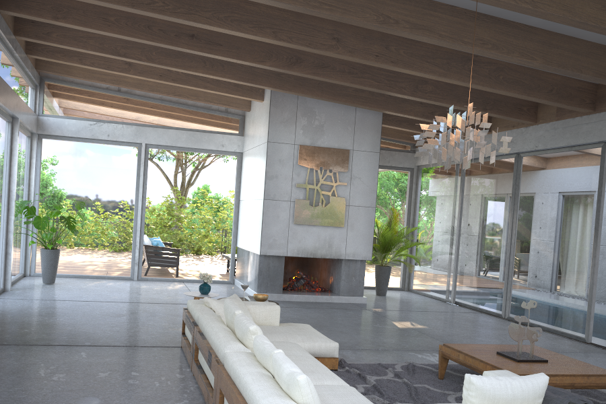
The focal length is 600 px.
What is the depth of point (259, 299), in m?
7.055
